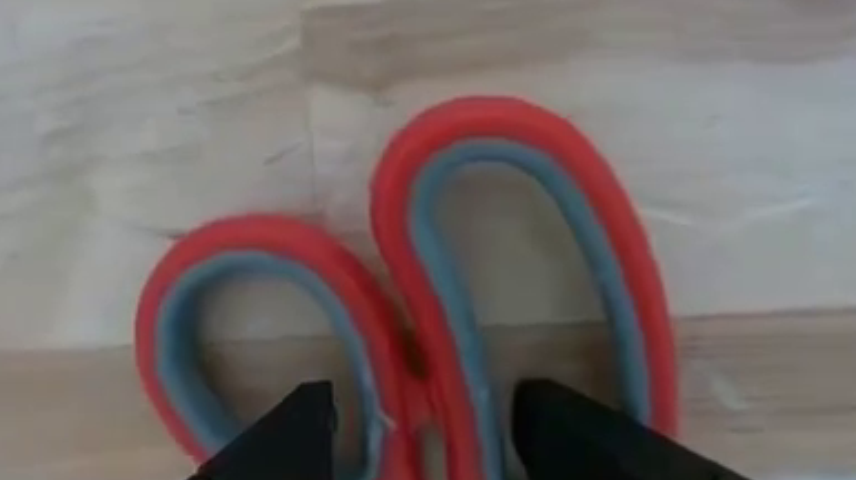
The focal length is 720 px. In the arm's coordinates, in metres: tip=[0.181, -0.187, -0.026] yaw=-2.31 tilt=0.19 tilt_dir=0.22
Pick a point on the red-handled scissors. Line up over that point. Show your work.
Red-handled scissors: at (456, 363)
Going straight down, the gripper lands at: (426, 402)
Offset right in the image ≈ 0.005 m
Offset up in the image ≈ 0.013 m
Image right, in the arm's axes = (cos(yaw), sin(yaw)) = (cos(-2.31), sin(-2.31)) = (-0.674, -0.739)
Image up, in the arm's axes = (-sin(yaw), cos(yaw)) = (0.739, -0.674)
Move = offset right × image right + offset up × image up = 0.005 × (-0.674, -0.739) + 0.013 × (0.739, -0.674) = (0.006, -0.012) m
Goal = tip + move = (0.181, -0.187) + (0.006, -0.012) = (0.187, -0.199) m
Length of the move = √(0.006² + (-0.012)²) = 0.013 m
Lined up to begin with (within 0.02 m)? 0.013 < 0.02, so yes
